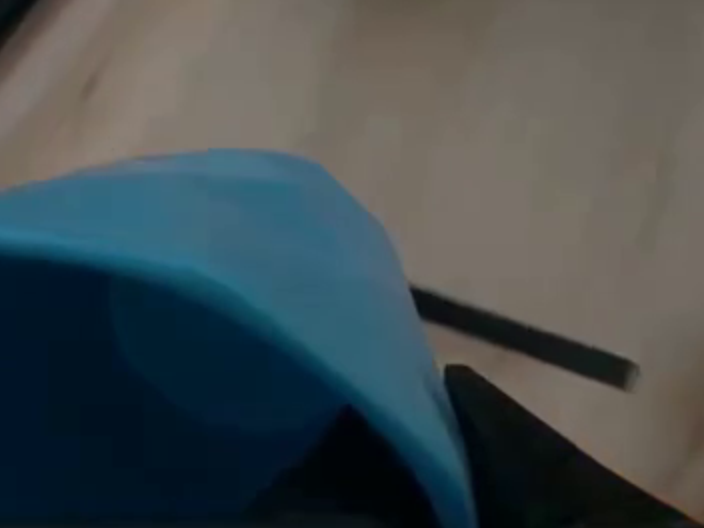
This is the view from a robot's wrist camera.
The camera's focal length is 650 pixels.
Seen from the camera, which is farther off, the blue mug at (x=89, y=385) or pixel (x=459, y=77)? pixel (x=459, y=77)
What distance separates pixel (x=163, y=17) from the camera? 17.5 inches
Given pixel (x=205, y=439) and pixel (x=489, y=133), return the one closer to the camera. pixel (x=205, y=439)
